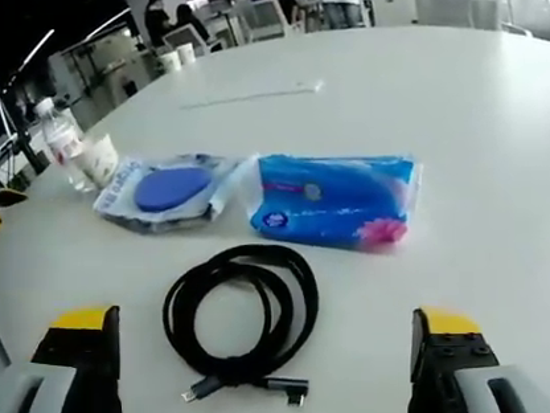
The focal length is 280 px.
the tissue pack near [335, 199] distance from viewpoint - 0.227 meters
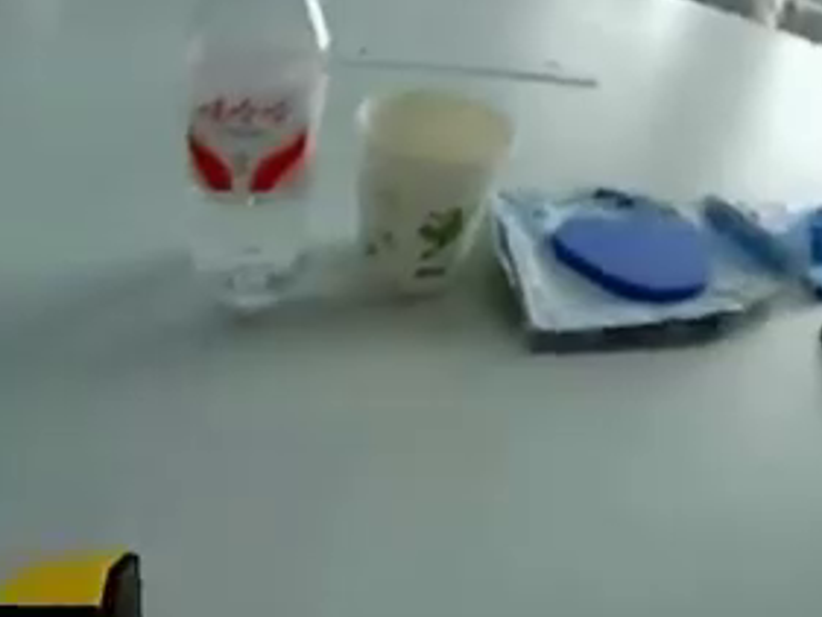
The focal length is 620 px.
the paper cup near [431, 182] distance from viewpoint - 0.250 meters
